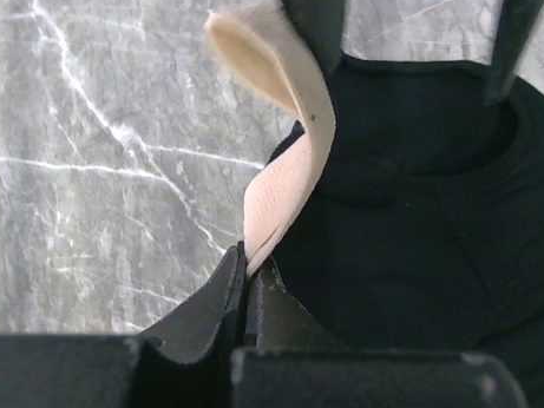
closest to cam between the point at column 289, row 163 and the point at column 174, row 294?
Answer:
the point at column 289, row 163
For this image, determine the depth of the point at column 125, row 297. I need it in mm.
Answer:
313 millimetres
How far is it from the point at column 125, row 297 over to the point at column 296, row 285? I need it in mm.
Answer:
122 millimetres
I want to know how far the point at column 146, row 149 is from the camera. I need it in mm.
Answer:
320 millimetres
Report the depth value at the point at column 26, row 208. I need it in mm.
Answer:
348 millimetres
